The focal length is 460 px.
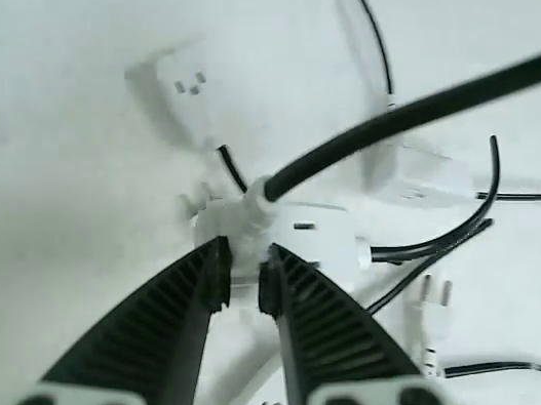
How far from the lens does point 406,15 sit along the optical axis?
282mm

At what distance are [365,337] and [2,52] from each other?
0.236 m

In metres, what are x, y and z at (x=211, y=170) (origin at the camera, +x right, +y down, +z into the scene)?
(-0.031, -0.017, 0.247)

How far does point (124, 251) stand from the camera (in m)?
0.234

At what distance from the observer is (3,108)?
0.760ft

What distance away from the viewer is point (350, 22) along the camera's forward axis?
0.275 metres

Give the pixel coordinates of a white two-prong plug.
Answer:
(237,223)

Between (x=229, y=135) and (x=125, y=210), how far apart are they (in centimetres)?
6.7

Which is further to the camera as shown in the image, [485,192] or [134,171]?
[485,192]

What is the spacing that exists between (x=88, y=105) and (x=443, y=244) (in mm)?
208

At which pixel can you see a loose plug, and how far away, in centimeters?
(436, 301), 26.1 centimeters

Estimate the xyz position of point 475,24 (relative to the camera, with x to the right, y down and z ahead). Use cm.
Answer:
(12.9, -11.2, 29.1)

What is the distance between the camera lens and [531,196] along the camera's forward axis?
0.276 meters

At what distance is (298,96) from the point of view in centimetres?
26.2

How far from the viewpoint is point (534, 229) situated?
0.279 metres

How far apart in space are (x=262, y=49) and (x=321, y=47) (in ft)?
0.116

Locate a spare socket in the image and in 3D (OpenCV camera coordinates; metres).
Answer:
(190,85), at (-0.040, -0.059, 0.231)

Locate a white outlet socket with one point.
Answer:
[322, 240]

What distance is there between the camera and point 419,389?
0.077 m

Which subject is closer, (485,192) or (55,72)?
(55,72)
